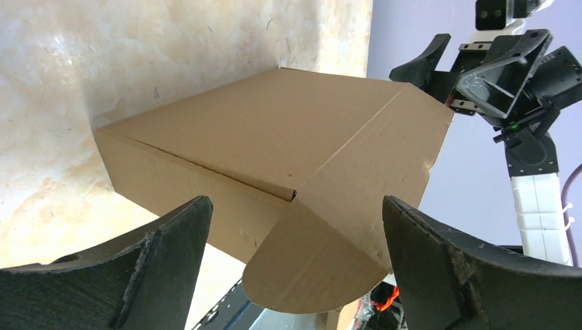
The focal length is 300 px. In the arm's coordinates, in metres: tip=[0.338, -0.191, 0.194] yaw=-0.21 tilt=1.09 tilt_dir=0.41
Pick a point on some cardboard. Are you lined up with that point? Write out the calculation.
Cardboard: pixel (296, 144)
Where the gripper would land if lowered vertically: (295, 203)
Offset right in the picture ≈ 0.042 m
Offset up in the picture ≈ 0.018 m
Picture right, in the arm's axes = (cos(yaw), sin(yaw)) = (cos(-0.21), sin(-0.21)) = (0.978, -0.208)
Picture up, in the arm's axes = (-sin(yaw), cos(yaw)) = (0.208, 0.978)
Move = offset right * picture right + offset up * picture up = 0.042 * (0.978, -0.208) + 0.018 * (0.208, 0.978) = (0.045, 0.009) m
Target = tip + move = (0.338, -0.191) + (0.045, 0.009) = (0.383, -0.182) m
Length of the move = sqrt(0.045^2 + 0.009^2) = 0.046 m
Lined up (within 0.02 m)? 0.046 >= 0.02, so no
